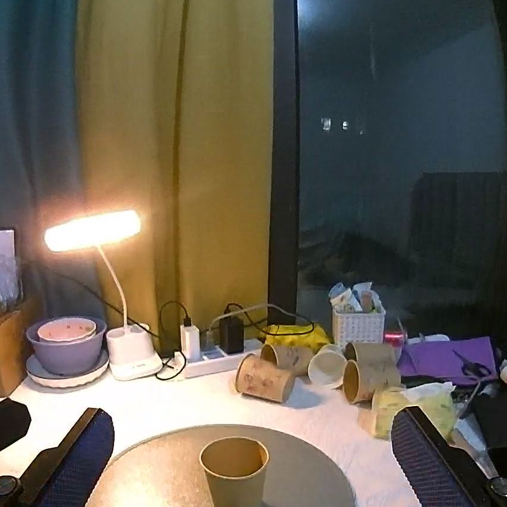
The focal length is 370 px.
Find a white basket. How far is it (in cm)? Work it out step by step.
Location: (364, 328)
Endpoints: (332, 329), (383, 330)
Size in pixels = √((383 - 332)² + (330 - 329)²) = 51 px
Real size ≈ 10.1 cm
Depth = focal length × real size / size in pixels = 370 × 10.1 / 51 = 73.3 cm
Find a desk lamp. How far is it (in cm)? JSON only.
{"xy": [133, 358], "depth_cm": 69.6}
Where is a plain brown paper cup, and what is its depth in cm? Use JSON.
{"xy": [235, 462], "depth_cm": 37.2}
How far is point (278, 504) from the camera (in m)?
0.369
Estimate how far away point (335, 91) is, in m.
0.724
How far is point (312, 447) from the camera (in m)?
0.471
